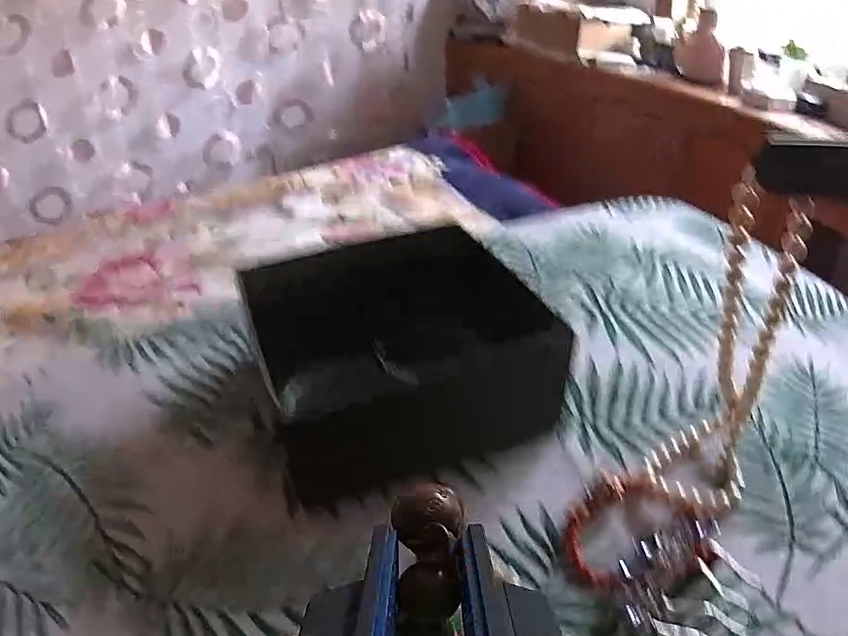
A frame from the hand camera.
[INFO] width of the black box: 5.7 inches.
